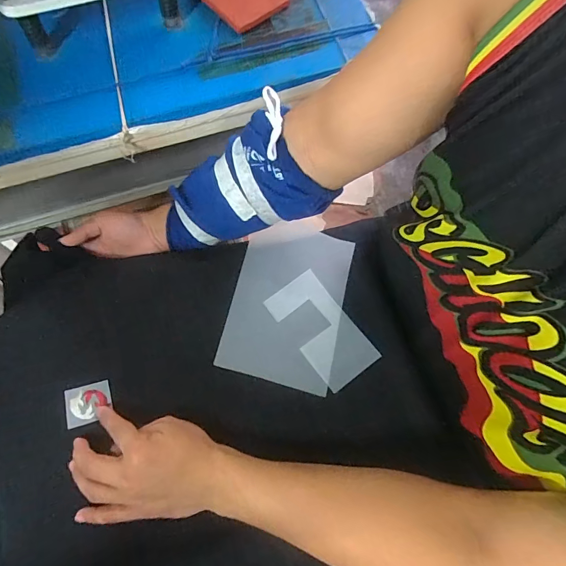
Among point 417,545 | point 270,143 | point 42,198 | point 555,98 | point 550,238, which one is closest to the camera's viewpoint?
point 555,98

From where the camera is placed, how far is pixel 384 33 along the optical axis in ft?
0.91

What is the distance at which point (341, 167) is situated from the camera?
34.2cm

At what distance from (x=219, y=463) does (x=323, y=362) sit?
0.525ft

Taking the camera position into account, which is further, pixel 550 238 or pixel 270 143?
pixel 270 143

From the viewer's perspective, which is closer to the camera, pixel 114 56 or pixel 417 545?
pixel 417 545

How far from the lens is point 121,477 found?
0.33 metres

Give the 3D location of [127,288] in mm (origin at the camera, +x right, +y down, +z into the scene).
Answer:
(-194, 5, 444)

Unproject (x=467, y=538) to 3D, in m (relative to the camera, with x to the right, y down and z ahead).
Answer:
(0.120, 0.170, 0.276)

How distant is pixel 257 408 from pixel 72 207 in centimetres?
36.5

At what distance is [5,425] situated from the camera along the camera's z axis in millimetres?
396

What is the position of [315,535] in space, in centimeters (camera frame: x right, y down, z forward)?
(2.3, 20.0, 31.1)

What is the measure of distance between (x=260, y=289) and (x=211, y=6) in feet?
1.12

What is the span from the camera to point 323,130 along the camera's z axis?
0.33 m

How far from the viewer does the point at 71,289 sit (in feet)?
1.49

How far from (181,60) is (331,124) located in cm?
20.9

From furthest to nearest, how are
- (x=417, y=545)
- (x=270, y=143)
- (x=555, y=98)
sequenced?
(x=270, y=143) > (x=417, y=545) > (x=555, y=98)

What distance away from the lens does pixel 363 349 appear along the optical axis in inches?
17.72

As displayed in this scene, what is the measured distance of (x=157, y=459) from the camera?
337mm

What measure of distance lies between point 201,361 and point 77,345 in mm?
156

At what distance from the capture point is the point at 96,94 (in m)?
0.38

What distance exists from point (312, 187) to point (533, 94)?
0.632ft
